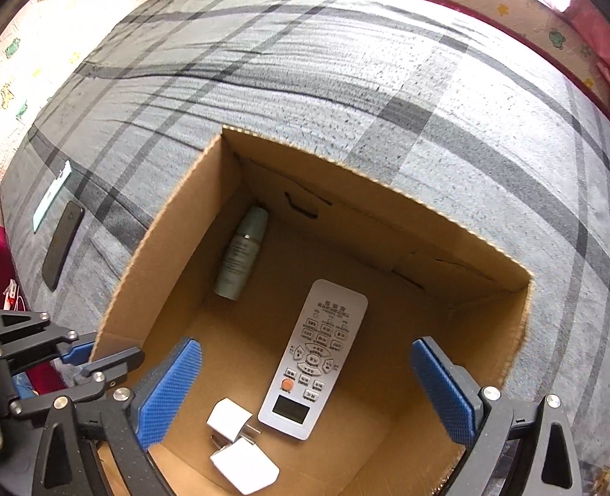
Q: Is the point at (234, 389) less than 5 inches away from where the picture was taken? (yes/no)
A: no
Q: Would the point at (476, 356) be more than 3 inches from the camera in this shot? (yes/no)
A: yes
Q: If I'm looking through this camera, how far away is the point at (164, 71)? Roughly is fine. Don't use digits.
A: sixteen inches
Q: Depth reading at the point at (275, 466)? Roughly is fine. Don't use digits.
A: seven inches
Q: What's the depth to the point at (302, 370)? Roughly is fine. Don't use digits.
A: seven inches
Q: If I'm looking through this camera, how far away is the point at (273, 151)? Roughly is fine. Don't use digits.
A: six inches
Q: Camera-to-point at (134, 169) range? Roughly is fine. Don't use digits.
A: twelve inches
